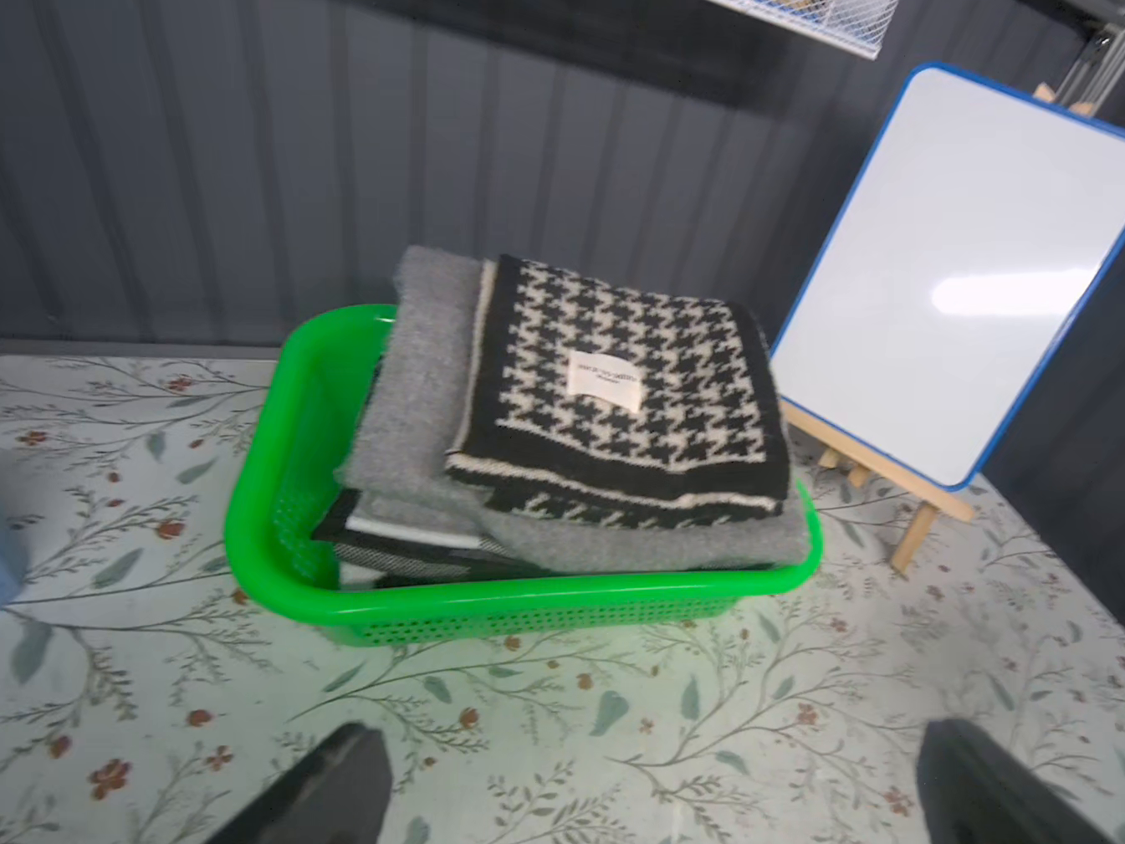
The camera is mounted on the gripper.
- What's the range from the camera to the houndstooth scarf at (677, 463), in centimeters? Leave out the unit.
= 33.8
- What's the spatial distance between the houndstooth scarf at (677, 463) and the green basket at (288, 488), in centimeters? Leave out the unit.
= 23.6
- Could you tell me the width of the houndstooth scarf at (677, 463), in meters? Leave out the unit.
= 0.188
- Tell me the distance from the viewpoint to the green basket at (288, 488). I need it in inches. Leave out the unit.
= 13.4
